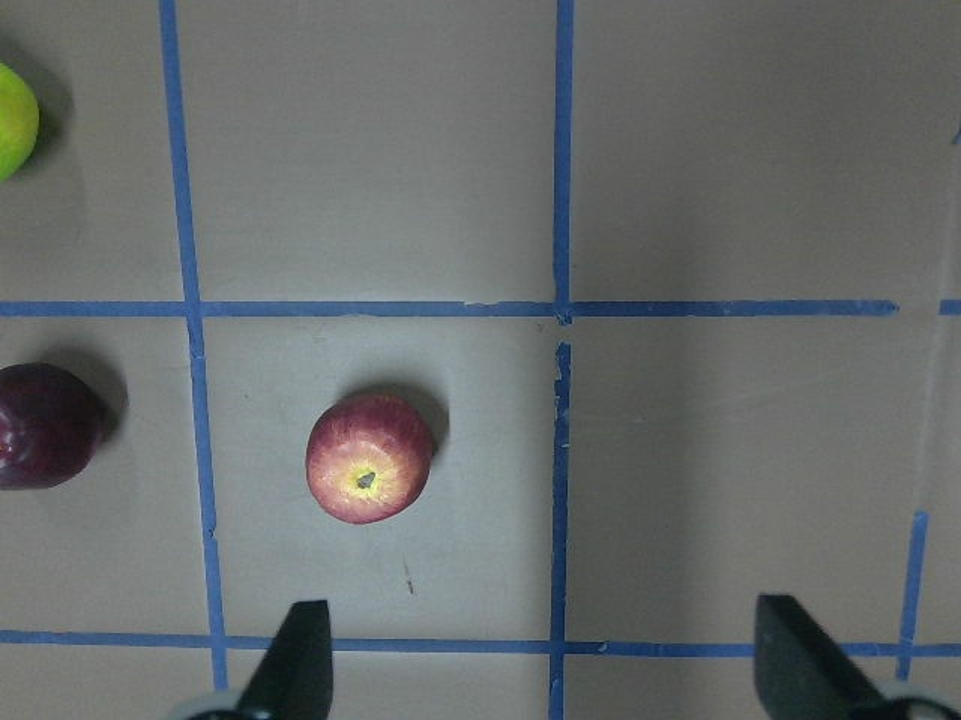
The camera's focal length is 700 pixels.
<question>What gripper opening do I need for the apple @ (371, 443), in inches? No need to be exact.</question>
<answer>approximately 3 in</answer>
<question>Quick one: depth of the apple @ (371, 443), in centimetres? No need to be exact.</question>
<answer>approximately 40 cm</answer>
